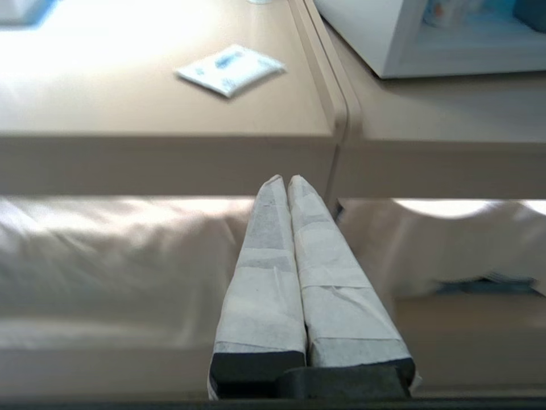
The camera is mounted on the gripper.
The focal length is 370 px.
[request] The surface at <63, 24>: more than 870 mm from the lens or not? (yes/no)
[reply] no
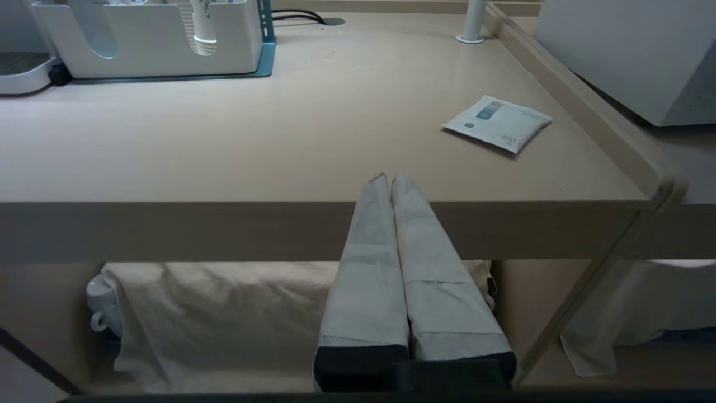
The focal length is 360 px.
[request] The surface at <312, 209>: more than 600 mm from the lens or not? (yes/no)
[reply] no
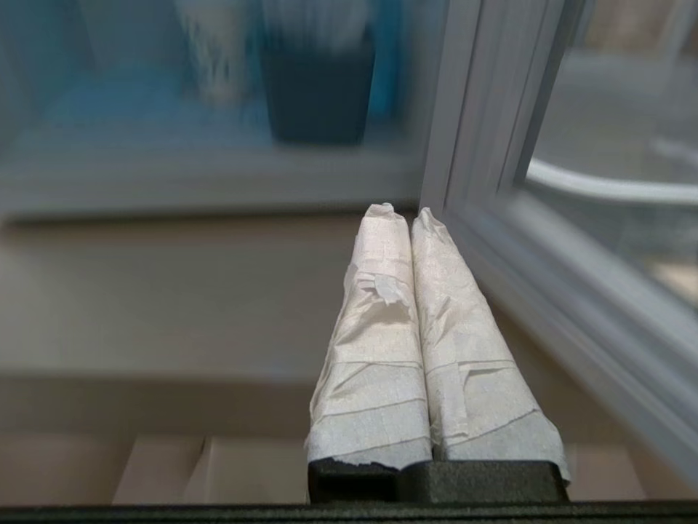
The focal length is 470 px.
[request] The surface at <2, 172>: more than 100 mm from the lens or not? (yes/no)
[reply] yes
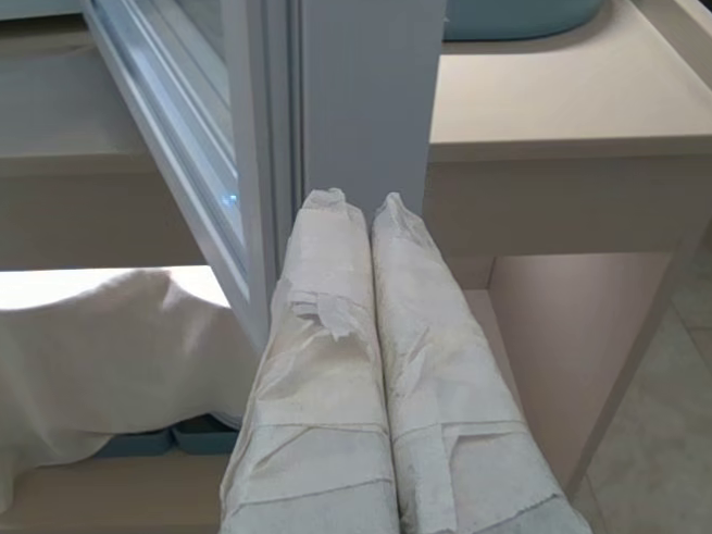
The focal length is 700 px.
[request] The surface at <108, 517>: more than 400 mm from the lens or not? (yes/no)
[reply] yes
